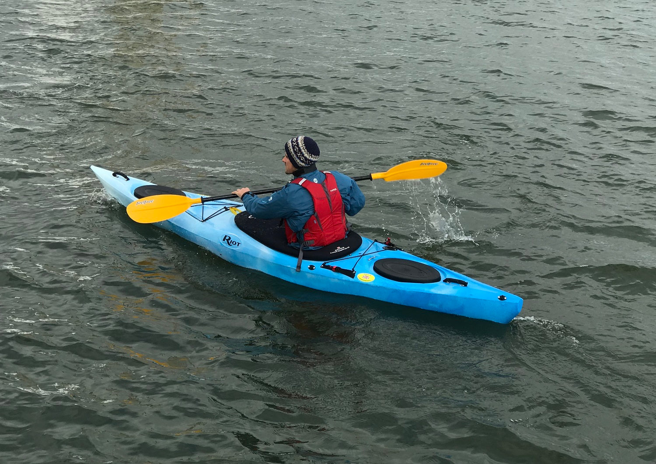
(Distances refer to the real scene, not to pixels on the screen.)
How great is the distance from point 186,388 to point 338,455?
1.27m

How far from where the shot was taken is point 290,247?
5.92 metres

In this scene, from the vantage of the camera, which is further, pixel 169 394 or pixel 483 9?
pixel 483 9

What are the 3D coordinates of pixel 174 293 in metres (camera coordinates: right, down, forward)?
(-1.42, 0.57, 5.68)

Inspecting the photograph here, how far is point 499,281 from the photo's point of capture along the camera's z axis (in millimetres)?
5941

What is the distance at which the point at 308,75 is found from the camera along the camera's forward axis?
37.4 ft

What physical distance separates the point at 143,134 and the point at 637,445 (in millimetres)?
7494

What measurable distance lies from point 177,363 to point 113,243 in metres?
2.20

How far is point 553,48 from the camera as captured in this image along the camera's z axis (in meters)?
13.0

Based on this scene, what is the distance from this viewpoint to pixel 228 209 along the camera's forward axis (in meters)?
6.69

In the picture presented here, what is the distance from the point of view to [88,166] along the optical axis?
8.11 metres

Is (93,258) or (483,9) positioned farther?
(483,9)

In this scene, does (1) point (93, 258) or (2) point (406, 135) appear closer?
(1) point (93, 258)

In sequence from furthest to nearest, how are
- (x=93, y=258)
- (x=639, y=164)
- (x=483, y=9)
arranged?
(x=483, y=9), (x=639, y=164), (x=93, y=258)

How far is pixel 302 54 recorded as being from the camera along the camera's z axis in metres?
12.4

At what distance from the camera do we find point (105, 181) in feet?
23.9

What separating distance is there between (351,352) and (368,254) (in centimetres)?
123

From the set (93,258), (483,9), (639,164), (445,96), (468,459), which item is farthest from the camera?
(483,9)

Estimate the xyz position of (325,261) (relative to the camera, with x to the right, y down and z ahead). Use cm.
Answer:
(-3, 28, 578)

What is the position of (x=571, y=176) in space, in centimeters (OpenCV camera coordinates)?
(319, -72, 805)

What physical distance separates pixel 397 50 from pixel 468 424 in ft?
32.8

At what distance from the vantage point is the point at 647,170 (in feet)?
26.9

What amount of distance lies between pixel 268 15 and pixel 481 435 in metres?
12.7
